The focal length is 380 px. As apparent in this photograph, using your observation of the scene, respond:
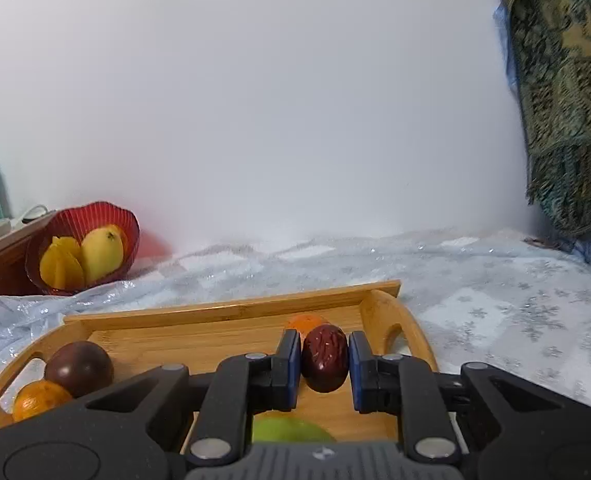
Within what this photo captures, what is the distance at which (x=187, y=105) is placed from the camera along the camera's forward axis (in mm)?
652

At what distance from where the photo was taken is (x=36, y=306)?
1.486ft

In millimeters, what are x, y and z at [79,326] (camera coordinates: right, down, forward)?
(-250, 97, 385)

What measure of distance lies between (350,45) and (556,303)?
0.511 m

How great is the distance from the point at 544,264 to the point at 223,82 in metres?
0.583

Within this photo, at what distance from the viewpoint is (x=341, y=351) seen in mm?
124

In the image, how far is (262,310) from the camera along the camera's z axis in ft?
1.234

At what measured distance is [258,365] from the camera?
0.098 meters

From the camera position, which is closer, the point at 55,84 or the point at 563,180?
the point at 563,180

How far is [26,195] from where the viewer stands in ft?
2.426

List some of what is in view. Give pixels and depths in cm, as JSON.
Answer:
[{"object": "red date", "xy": [324, 364], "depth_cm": 12.1}]

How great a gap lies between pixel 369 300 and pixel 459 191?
403 mm

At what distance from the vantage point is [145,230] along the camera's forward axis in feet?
2.419

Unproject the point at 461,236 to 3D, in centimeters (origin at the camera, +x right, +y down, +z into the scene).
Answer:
(26.4, -0.6, 57.4)

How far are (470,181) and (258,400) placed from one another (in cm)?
65.9

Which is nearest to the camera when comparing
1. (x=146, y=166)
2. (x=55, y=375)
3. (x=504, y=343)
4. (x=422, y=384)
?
(x=422, y=384)

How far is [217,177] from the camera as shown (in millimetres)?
689

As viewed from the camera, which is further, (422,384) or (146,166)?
(146,166)
